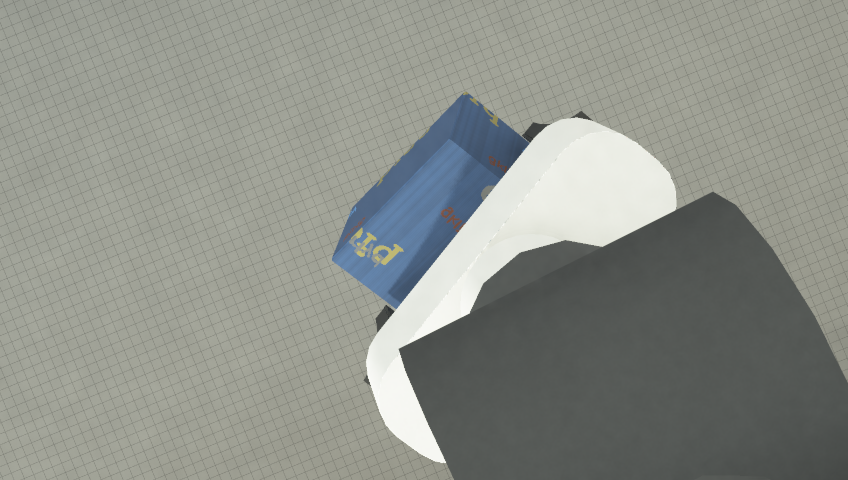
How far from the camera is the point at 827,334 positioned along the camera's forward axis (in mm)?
1632

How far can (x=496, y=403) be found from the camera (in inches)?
12.99

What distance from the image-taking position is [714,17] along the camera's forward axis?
1.63 m

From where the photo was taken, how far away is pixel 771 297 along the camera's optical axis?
1.073ft

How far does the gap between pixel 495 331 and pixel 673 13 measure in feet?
4.41

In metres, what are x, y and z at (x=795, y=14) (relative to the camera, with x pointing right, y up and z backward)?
(0.433, 0.263, -1.630)

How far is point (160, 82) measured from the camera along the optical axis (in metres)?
1.63

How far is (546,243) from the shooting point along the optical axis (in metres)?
0.46

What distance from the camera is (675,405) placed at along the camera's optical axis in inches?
12.74

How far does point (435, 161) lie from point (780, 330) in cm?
26.9

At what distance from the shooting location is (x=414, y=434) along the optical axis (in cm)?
49.1

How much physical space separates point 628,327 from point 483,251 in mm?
154

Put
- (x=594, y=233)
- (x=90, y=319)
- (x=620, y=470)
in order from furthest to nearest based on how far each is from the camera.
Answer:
(x=90, y=319) > (x=594, y=233) > (x=620, y=470)

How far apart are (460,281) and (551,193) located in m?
0.04

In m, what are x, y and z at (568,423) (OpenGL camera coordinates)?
(0.034, -0.043, -0.325)

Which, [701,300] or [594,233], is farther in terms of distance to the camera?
[594,233]

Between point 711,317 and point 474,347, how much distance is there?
0.06 metres

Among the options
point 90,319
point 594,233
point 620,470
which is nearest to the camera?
point 620,470

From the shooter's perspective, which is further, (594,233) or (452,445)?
(594,233)

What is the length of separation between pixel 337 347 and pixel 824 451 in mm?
1318

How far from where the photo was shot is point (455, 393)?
0.34 metres

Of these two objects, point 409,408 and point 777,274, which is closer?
point 777,274

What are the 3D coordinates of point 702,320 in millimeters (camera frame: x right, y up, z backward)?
(65, -19, -328)
